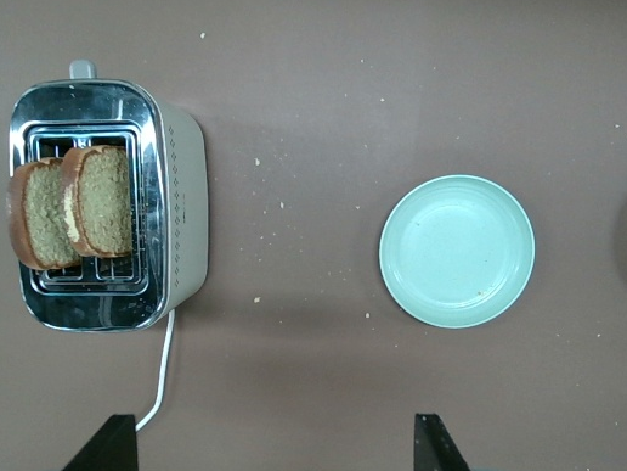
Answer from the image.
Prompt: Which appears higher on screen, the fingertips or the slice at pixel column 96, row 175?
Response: the slice at pixel column 96, row 175

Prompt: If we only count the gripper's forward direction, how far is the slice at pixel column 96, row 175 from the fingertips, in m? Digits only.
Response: 0.28

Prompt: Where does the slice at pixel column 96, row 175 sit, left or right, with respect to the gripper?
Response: left

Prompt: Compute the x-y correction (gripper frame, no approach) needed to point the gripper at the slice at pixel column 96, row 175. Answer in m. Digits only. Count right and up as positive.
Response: (-0.18, 0.10)

